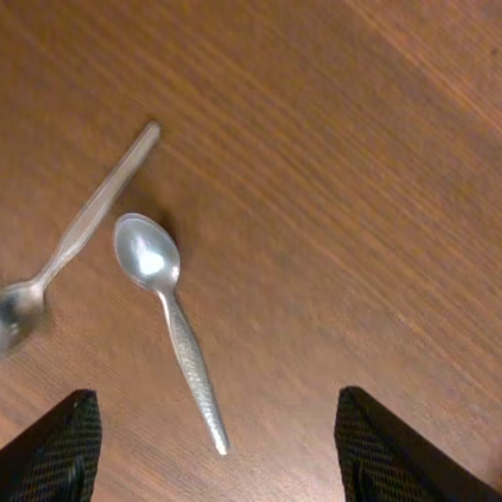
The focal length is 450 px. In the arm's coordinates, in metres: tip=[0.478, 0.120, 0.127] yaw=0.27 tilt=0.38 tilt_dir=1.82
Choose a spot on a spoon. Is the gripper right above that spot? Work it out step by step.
Spoon: pixel (147, 253)
Going straight down, the gripper lands at: (216, 298)
Offset right in the picture ≈ -0.033 m
Offset up in the picture ≈ 0.024 m
Picture right, in the arm's axes = (cos(yaw), sin(yaw)) = (cos(0.27), sin(0.27)) = (0.964, 0.267)
Picture up, in the arm's axes = (-sin(yaw), cos(yaw)) = (-0.267, 0.964)
Move = offset right × picture right + offset up × picture up = -0.033 × (0.964, 0.267) + 0.024 × (-0.267, 0.964) = (-0.038, 0.014) m
Target = tip + move = (0.478, 0.120) + (-0.038, 0.014) = (0.440, 0.134) m
Distance to move = √((-0.038)² + 0.014²) = 0.040 m
Lined up (within 0.02 m)? 0.040 ≥ 0.02, so no
